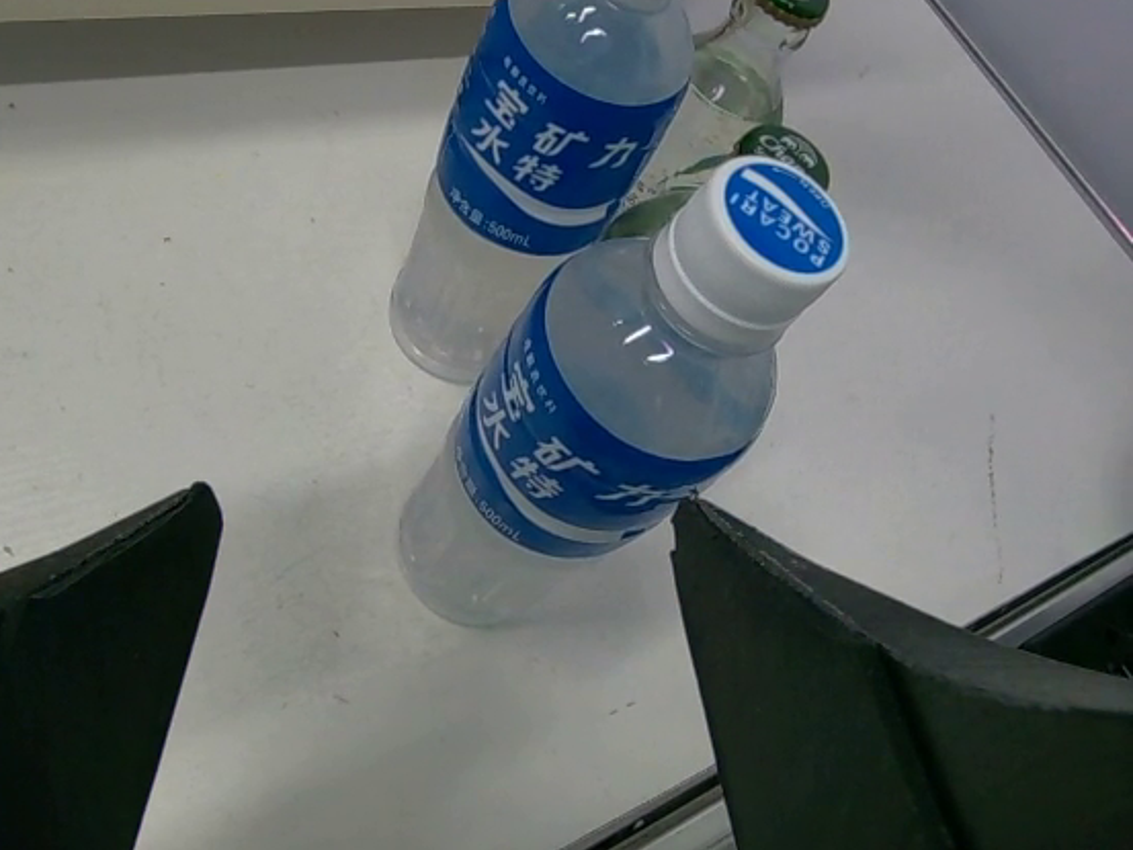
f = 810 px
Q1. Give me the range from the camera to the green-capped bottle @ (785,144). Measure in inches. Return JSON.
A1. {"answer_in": 8.5}

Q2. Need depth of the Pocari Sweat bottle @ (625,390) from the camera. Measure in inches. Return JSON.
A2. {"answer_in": 6.5}

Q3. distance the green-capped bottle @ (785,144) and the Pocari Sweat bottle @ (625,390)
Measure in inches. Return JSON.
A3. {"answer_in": 4.0}

